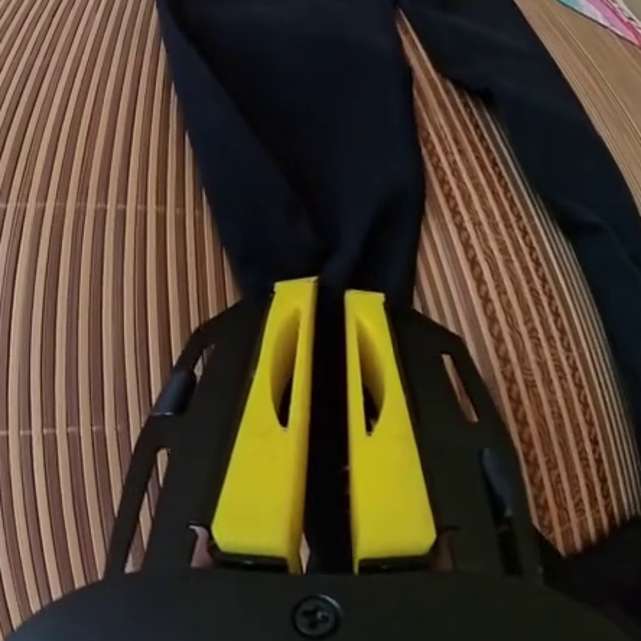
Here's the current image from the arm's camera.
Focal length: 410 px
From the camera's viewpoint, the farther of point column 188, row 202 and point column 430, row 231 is point column 430, row 231.
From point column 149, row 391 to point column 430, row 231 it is 19.2 centimetres.
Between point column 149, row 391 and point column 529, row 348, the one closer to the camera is point column 149, row 391.
